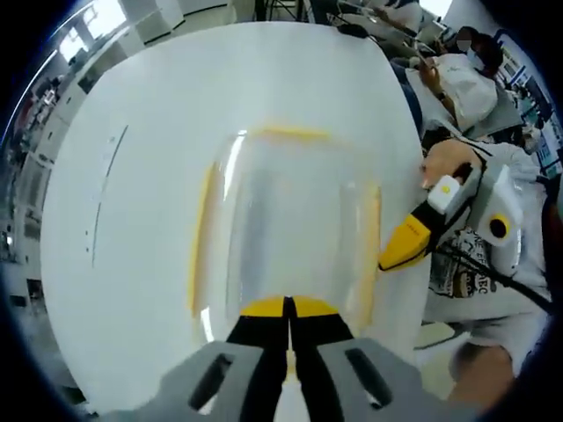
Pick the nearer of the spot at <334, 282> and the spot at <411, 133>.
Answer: spot at <334, 282>
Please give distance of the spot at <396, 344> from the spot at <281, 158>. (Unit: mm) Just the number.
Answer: 312
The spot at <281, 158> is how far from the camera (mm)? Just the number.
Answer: 234
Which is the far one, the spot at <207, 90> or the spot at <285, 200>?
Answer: spot at <207, 90>
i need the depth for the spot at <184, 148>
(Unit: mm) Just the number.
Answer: 239
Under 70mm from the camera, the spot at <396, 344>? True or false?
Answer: false
